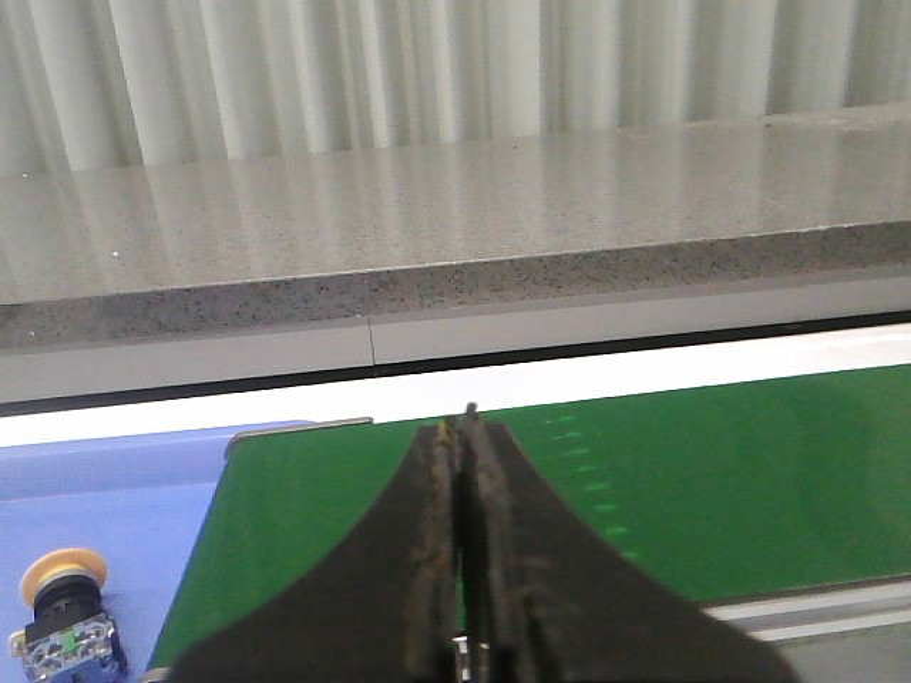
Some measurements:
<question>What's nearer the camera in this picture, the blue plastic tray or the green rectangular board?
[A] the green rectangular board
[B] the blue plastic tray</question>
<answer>A</answer>
